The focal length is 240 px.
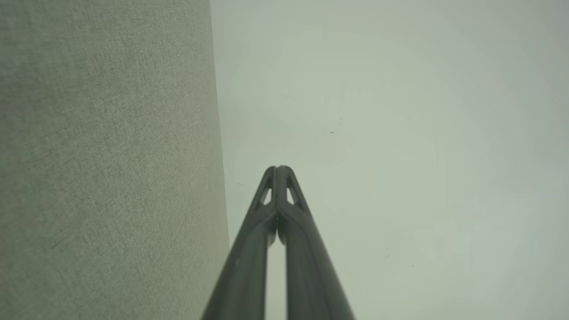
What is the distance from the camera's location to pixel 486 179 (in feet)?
1.982

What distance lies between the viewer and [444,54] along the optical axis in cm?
49.0

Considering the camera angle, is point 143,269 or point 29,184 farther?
point 143,269

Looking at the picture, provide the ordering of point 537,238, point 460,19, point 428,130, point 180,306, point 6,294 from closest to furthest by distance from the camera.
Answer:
point 6,294, point 180,306, point 460,19, point 428,130, point 537,238

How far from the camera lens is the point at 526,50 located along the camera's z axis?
0.461m

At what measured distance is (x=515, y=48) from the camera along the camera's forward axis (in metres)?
0.462

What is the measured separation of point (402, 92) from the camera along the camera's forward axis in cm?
53.6

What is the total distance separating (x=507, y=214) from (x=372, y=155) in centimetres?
39.3

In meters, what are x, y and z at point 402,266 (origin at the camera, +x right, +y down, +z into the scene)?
(0.367, 0.333, 0.781)

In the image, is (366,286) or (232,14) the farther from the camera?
(366,286)

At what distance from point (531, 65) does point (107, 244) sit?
2.386 ft

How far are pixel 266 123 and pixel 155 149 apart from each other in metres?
0.429

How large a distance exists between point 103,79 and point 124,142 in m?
0.040

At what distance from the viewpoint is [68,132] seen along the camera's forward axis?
0.108m

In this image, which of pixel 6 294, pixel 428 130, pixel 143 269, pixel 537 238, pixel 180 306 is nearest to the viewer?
pixel 6 294

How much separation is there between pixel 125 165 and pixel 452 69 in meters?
0.603

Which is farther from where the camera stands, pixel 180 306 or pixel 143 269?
pixel 180 306

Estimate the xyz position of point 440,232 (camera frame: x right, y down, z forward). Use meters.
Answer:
(0.435, 0.204, 0.699)

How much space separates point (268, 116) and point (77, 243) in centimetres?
49.6

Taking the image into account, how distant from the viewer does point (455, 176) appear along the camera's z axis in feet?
2.010

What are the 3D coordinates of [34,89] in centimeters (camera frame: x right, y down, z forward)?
(-10.4, -2.9, 9.0)

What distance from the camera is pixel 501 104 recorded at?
0.518 meters

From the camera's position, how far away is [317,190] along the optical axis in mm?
684
